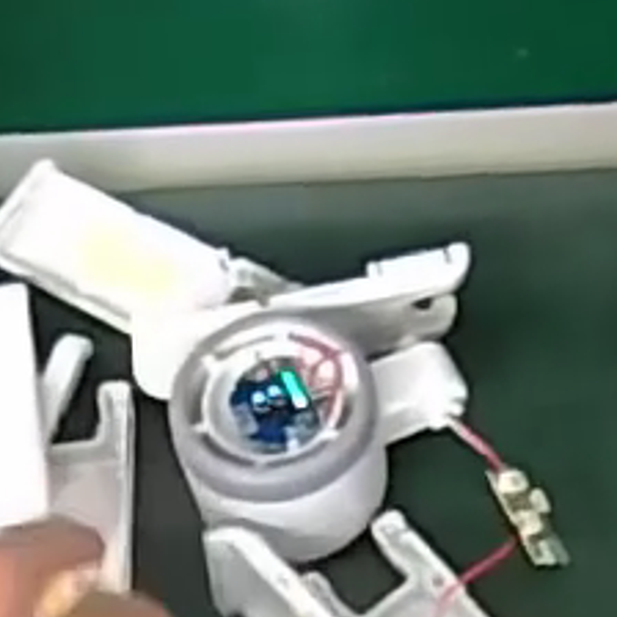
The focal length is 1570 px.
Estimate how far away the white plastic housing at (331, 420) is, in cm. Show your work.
Opposite edges: (166, 405), (466, 405)
Real size ≈ 8.6 cm
Size in pixels = 466 - 166 = 300 px
Distance = focal length · real size / size in pixels = 1570 · 8.6 / 300 = 45.0 cm
